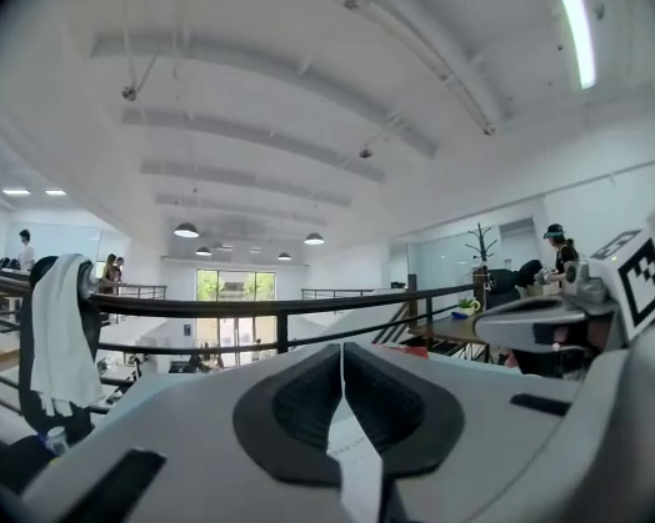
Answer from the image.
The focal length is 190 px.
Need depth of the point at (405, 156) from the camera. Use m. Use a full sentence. In camera coordinates, the point at (405, 156) has a depth of 3.49 m.
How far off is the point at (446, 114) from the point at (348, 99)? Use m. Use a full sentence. The actual distance between the point at (348, 99) and the point at (446, 114) is close to 1.66 m.
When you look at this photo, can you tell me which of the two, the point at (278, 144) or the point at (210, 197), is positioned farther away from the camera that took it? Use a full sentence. In this photo, of the point at (278, 144) and the point at (210, 197), the more distant one is the point at (210, 197).
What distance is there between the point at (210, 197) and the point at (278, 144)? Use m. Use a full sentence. Measured in 3D, the distance from the point at (210, 197) to the point at (278, 144) is 2.77 m.
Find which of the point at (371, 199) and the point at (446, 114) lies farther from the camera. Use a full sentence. Looking at the point at (371, 199) and the point at (446, 114), the one further back is the point at (371, 199).
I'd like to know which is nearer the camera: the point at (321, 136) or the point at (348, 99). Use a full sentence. Out of the point at (321, 136) and the point at (348, 99), closest to the camera is the point at (348, 99).
